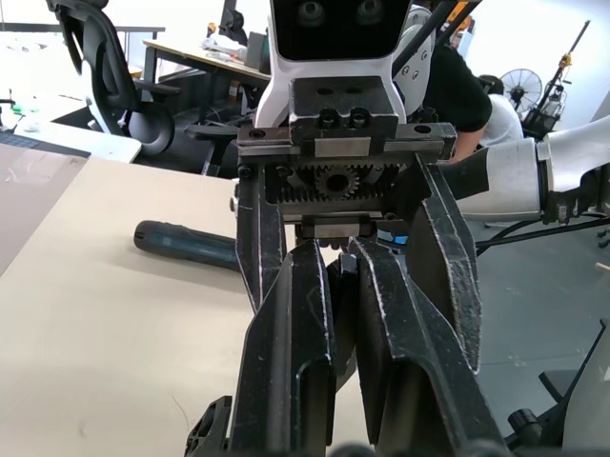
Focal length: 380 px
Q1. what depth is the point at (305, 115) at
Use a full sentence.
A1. In this image, the depth of the point at (305, 115) is roughly 11.5 cm.

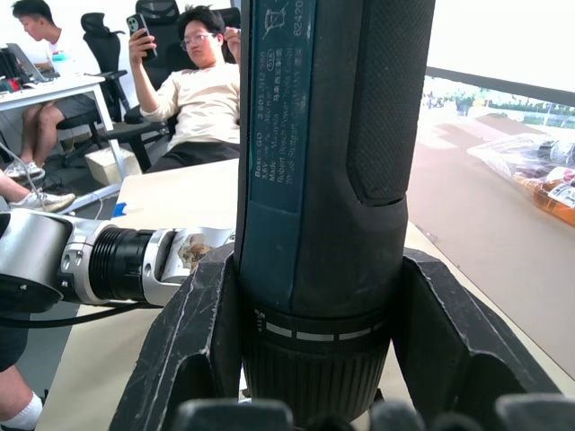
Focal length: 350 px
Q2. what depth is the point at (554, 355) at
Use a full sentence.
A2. In this image, the depth of the point at (554, 355) is roughly 27.4 cm.

